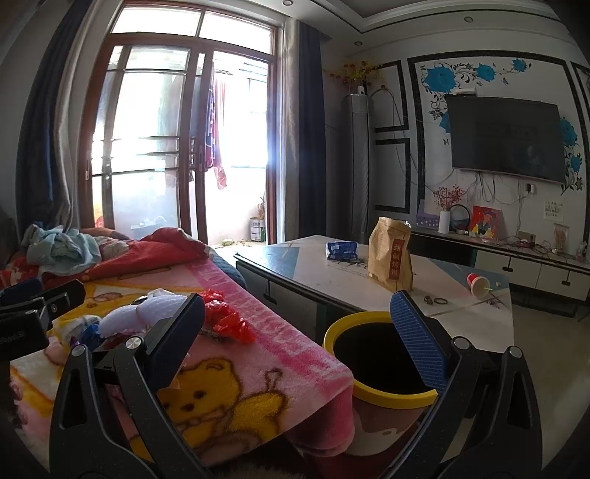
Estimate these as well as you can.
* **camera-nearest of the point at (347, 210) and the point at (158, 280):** point at (158, 280)
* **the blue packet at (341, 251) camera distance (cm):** 110.8
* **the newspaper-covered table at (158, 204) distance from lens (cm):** newspaper-covered table not found
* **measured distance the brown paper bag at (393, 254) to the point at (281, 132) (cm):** 159.6
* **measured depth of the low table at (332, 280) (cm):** 86.4
